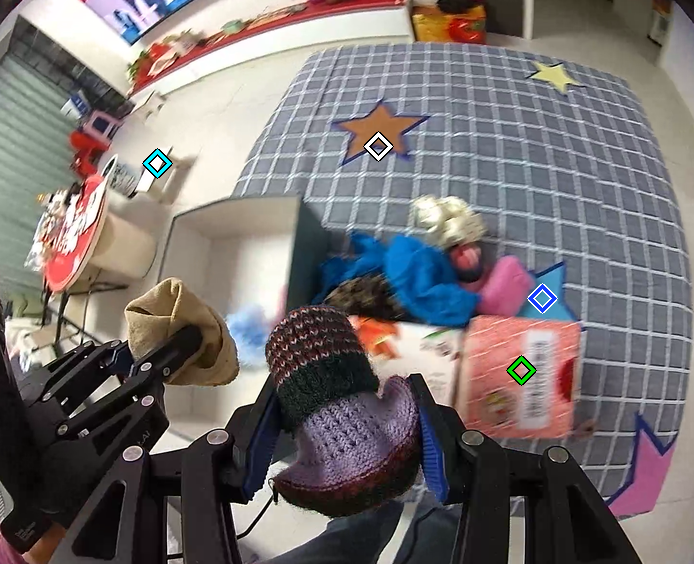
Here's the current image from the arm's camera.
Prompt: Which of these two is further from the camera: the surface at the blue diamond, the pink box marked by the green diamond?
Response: The surface at the blue diamond.

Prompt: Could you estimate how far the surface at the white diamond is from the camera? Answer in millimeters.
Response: Around 406 mm.

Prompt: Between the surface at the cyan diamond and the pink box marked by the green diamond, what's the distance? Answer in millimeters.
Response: Around 1743 mm.

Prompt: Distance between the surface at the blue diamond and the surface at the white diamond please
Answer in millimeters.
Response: Around 304 mm.

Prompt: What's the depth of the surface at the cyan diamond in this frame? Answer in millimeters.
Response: Around 1278 mm.

